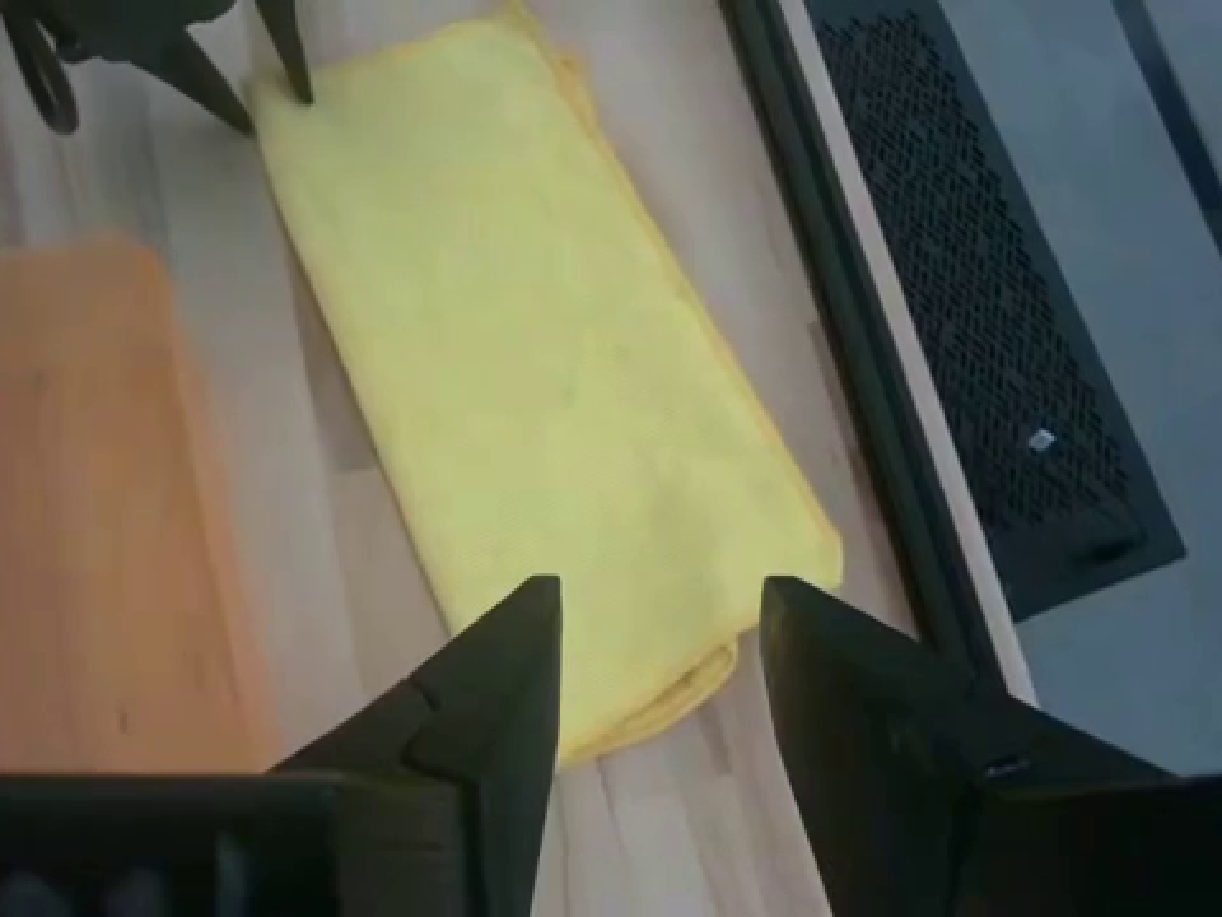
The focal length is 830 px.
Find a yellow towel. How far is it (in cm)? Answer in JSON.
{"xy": [589, 462], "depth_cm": 33.9}
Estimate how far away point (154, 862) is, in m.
0.04
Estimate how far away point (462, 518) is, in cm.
32.7
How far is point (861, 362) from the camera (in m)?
0.36
